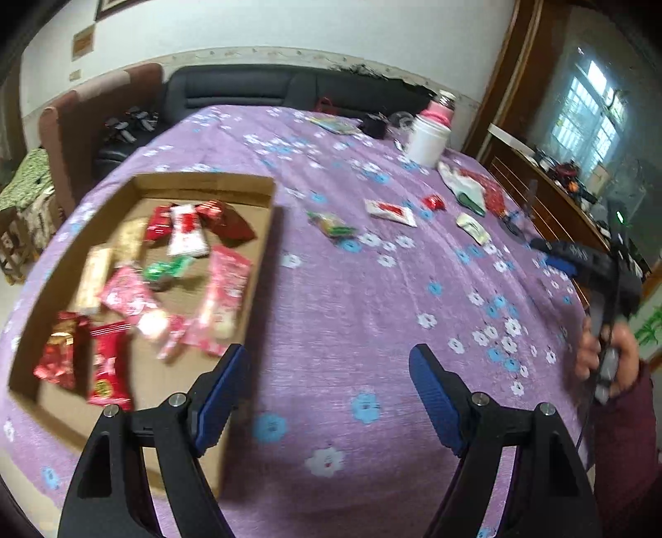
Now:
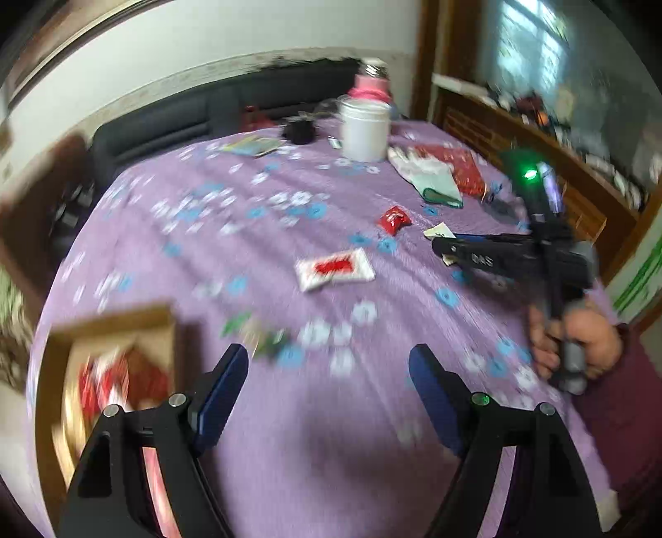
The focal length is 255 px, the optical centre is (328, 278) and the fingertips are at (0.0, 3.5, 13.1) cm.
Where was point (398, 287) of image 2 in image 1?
[430, 237]
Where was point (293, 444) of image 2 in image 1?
[342, 296]
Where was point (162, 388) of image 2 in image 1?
[251, 237]
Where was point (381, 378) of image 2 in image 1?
[411, 280]
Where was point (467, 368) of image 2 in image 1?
[470, 299]
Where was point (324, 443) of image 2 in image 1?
[365, 303]
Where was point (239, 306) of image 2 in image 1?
[318, 208]
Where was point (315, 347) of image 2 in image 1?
[369, 246]
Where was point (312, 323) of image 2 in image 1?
[369, 234]
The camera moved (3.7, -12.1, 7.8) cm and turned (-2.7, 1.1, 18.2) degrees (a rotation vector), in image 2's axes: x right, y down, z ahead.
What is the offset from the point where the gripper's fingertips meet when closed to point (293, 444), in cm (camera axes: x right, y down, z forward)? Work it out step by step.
In image 1: (342, 296)
Lens distortion: too large to triangulate
Depth by eye: about 15.8 cm
Right of the camera: about -2.6 cm
Down from the camera: about 12.2 cm
Offset = (right, down, depth) - fingertips = (-2.6, 12.2, 15.8) - (0.0, 3.5, 13.1) = (-2.6, 8.7, 2.7) cm
Would the fingertips close on that exact spot? no
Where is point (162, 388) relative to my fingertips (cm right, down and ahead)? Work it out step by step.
In image 1: (251, 237)
Lens distortion: too large to triangulate
Depth by eye: about 16.6 cm
Right of the camera: about -14.0 cm
Down from the camera: about 9.3 cm
Offset = (right, down, depth) - fingertips = (-14.0, 9.3, 16.6) - (0.0, 3.5, 13.1) = (-14.0, 5.8, 3.5) cm
Would the fingertips close on that exact spot? no
